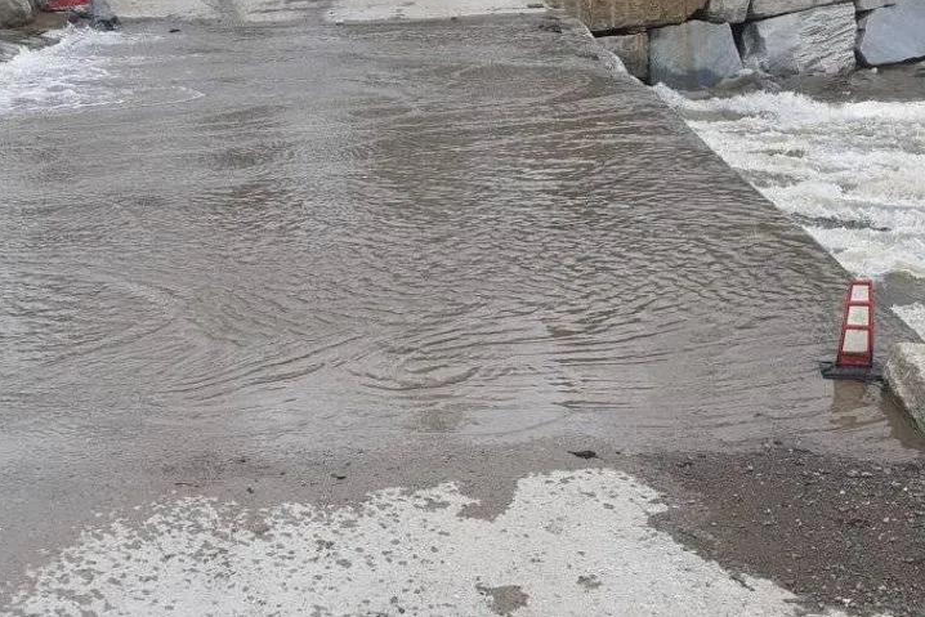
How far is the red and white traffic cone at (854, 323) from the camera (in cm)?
392.0
